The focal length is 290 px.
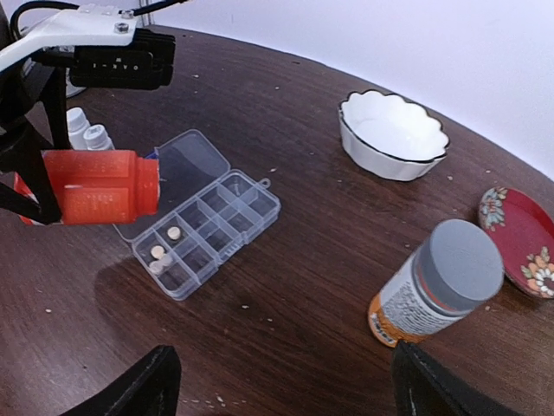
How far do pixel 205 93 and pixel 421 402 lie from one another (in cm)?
43.7

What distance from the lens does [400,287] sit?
0.552 ft

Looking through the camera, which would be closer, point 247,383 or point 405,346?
point 405,346

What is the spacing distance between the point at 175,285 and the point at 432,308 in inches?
7.55

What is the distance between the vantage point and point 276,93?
41.8cm

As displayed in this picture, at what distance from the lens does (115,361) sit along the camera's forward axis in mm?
180

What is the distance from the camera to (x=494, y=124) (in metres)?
0.408

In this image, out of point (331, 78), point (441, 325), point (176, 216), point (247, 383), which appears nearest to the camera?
point (441, 325)

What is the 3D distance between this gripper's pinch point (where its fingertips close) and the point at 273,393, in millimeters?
119

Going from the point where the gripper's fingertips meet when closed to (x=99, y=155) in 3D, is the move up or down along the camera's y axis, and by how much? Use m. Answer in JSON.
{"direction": "up", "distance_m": 0.088}

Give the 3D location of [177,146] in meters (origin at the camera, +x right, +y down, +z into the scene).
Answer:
(-0.123, -0.071, 0.331)

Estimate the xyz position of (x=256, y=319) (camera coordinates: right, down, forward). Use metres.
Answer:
(-0.019, 0.088, 0.216)

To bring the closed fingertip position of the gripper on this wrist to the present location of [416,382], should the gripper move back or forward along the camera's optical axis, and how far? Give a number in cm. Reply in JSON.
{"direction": "back", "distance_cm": 1.7}

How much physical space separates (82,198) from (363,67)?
0.497 metres

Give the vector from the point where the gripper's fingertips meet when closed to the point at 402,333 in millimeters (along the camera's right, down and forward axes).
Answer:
(82, 32, 84)

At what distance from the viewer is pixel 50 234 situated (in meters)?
0.240

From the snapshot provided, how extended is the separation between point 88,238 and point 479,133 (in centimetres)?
60.1

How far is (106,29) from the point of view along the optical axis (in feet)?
0.333

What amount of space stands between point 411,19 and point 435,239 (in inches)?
16.56

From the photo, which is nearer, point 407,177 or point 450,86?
point 407,177

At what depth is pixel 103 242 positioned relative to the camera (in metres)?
0.243

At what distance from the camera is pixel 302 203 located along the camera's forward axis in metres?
0.291

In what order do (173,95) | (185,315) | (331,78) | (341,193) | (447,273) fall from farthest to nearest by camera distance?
(331,78), (173,95), (341,193), (185,315), (447,273)

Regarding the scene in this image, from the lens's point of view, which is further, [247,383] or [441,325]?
[247,383]

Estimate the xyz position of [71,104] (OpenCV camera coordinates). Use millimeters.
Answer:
(-354, -171, 387)

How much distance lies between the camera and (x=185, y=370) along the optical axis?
0.185 metres

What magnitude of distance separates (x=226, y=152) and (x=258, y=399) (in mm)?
254
